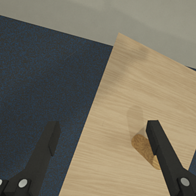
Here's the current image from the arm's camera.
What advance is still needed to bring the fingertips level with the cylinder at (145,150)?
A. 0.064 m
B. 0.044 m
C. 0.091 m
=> C
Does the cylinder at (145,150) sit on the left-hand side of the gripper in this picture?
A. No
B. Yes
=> A
